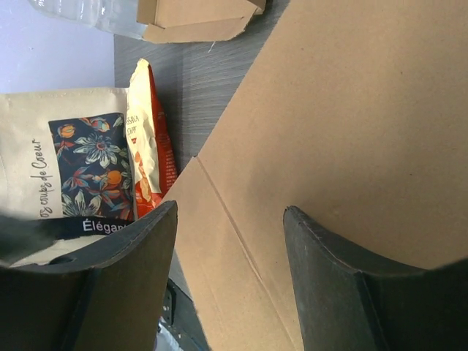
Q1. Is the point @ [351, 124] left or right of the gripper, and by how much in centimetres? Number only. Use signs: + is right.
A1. +5.8

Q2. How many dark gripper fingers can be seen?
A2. Two

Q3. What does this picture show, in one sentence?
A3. It shows a gripper over a large sheet or box of brown cardboard, with a floral-print bag and a colourful packet off to the left.

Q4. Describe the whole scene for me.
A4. A large piece of brown cardboard fills much of the view, with dark gripper fingers reaching in from the bottom edge. On the left are a cream bag with a dark floral print and a shiny red, orange and white packet. Part of another cardboard piece and a clear plastic item sit near the top, by a grey surface.

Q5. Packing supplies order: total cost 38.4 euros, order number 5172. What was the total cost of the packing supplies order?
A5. 38.4 euros

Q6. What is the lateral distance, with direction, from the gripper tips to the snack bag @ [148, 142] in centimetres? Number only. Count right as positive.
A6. -12.0

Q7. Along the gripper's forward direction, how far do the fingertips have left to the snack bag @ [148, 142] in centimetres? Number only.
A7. 21.1

